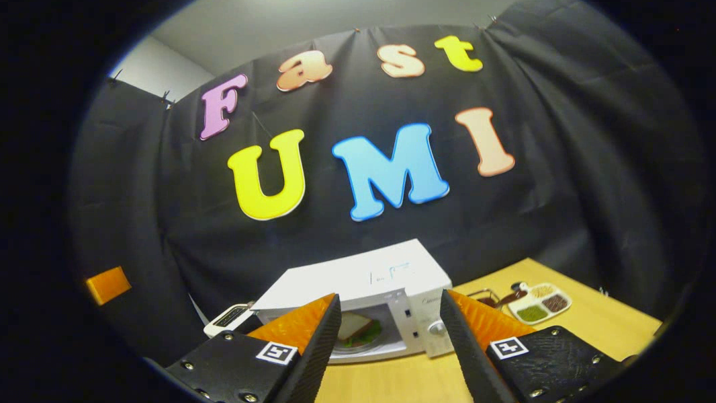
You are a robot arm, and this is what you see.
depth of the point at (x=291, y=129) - 70 centimetres
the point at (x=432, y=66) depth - 68 centimetres
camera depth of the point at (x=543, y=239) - 59 centimetres
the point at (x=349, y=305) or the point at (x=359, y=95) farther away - the point at (x=359, y=95)
